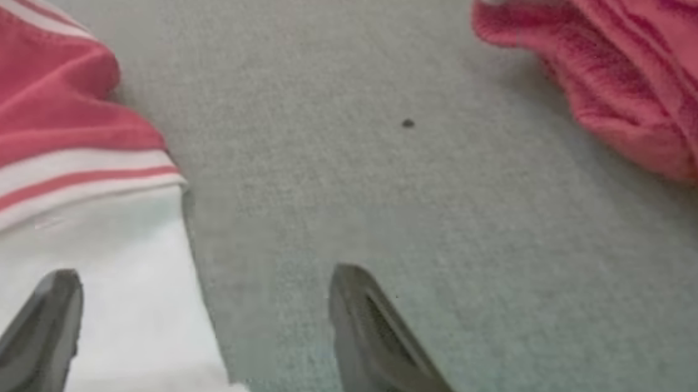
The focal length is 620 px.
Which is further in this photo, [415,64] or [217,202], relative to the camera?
[415,64]

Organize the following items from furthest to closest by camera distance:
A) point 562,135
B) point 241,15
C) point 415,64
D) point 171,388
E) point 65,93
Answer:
point 241,15
point 415,64
point 562,135
point 65,93
point 171,388

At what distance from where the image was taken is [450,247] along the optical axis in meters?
0.163

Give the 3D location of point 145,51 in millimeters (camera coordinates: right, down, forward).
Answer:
(-78, -57, 234)

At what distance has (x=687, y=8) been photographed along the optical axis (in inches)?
6.45

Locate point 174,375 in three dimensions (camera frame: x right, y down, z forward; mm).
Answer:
(-36, 38, 125)

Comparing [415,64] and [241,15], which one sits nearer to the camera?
[415,64]

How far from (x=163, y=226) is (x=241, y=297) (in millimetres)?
31

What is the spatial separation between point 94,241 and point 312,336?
6.0 centimetres

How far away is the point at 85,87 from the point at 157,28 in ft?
0.271

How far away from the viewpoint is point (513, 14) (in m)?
0.208

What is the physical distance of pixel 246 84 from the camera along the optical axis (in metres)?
0.215

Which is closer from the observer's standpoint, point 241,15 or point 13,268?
point 13,268

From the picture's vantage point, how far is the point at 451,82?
8.73 inches

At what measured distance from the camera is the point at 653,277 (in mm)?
162

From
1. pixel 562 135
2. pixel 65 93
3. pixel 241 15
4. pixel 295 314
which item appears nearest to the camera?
pixel 295 314

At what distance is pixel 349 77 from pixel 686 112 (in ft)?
0.322

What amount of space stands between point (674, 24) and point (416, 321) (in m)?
0.091

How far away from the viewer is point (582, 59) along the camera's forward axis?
0.187 metres

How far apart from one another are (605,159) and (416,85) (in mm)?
61

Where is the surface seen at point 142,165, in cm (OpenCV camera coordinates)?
(-5.7, -0.9, 16.6)

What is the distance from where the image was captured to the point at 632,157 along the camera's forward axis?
0.178m

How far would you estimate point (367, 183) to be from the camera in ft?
0.588
